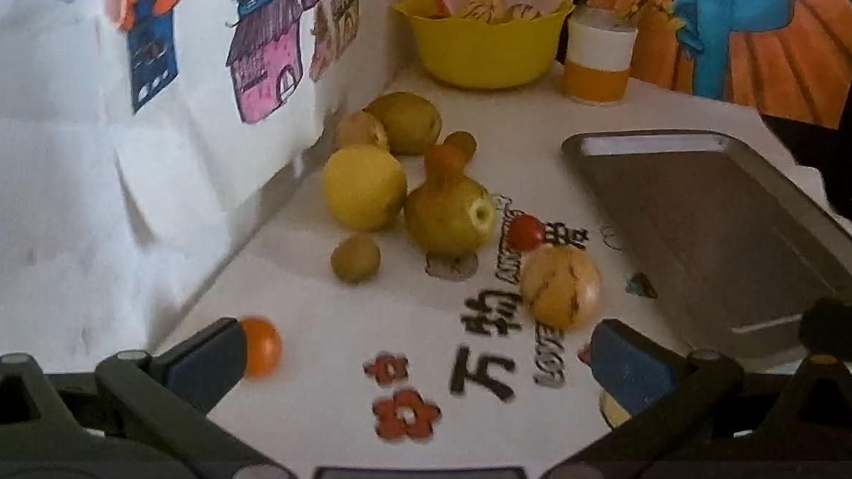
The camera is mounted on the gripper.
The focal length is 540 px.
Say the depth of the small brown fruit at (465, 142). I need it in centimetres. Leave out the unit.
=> 45
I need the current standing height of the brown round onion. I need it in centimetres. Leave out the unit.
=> 4
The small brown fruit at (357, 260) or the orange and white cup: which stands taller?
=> orange and white cup
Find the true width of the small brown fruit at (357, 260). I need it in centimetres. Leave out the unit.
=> 3
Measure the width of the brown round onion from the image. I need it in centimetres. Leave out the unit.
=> 4
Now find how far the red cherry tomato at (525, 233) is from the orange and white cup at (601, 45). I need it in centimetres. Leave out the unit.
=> 32
